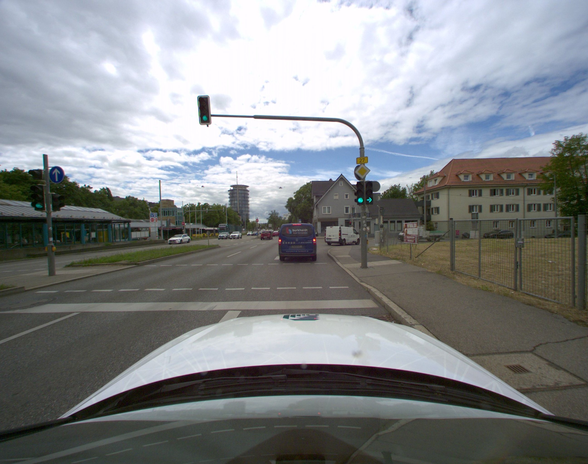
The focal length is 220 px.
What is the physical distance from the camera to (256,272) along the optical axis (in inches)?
318

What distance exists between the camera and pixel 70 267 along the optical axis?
9803mm

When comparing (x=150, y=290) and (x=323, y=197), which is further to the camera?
(x=323, y=197)

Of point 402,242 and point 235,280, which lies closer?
point 235,280

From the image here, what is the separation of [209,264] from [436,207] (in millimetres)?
45490

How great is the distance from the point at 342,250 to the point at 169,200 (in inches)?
2700

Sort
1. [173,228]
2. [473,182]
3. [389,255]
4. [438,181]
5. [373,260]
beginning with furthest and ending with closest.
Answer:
[173,228] → [438,181] → [473,182] → [389,255] → [373,260]

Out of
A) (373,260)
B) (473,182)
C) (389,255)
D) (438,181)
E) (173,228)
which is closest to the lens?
(373,260)

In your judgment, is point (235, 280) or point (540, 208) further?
point (540, 208)

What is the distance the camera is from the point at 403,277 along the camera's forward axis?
636 cm

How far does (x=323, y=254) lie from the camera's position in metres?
13.9

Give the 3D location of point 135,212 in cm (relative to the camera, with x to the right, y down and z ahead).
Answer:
(-5347, -584, 7217)

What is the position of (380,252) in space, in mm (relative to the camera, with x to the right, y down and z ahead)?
(4555, 1207, 12132)

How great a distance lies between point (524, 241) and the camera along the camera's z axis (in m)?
4.50

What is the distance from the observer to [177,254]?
13.3 metres

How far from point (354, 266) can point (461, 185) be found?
134ft

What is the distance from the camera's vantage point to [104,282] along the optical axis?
679 cm

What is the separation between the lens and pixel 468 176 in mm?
40459

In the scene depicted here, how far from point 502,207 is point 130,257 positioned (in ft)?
176

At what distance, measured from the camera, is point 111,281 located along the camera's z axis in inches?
270

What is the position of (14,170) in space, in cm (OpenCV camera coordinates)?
(-6224, -1297, 4831)

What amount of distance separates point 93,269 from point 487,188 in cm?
5286

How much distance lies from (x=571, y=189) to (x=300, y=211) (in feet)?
148
